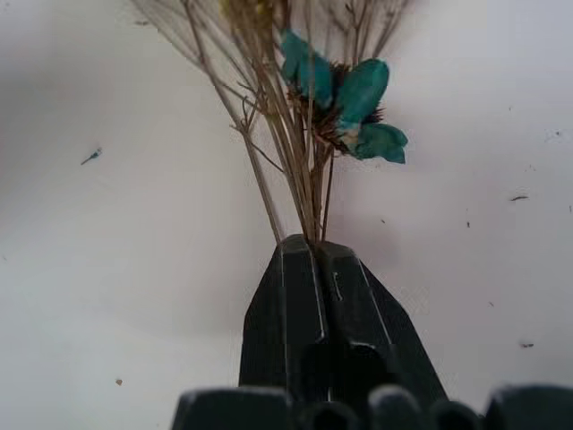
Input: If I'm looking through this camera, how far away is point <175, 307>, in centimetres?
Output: 12.2 centimetres
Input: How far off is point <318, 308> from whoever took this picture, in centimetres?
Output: 6.7 centimetres
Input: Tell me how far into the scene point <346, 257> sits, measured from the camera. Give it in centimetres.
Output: 8.0 centimetres
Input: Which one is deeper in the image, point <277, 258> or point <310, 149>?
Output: point <310, 149>
